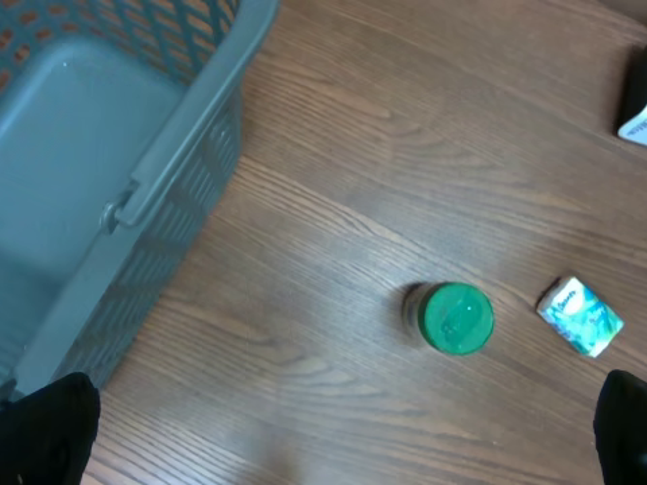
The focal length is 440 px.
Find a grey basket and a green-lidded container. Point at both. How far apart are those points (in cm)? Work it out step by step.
Grey basket: at (72, 108), depth ≈ 46.9 cm
Green-lidded container: at (446, 307), depth ≈ 39.5 cm
Offset across the image ≈ 43.5 cm
Depth offset = 46.9 - 39.5 = 7.4 cm
Total distance = √(offset across the image² + depth offset²) = √(43.5² + 7.4²) = 44.1 cm
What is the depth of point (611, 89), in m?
0.525
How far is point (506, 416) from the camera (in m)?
0.474
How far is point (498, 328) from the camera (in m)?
0.483
